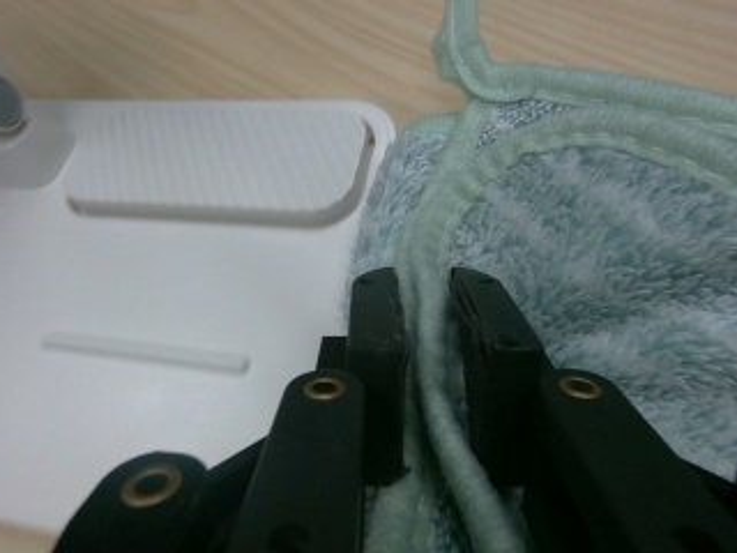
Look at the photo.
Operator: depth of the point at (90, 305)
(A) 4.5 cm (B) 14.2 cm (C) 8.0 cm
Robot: (B)
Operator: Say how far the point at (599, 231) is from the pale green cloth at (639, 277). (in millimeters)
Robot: 17 mm
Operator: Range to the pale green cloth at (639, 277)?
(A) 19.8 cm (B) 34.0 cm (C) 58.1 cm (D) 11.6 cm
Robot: (D)
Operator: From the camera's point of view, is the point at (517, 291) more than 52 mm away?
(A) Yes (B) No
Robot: (A)
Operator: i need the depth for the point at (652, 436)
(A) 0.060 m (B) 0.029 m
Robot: (A)
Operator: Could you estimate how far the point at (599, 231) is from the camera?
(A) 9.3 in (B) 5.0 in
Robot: (B)
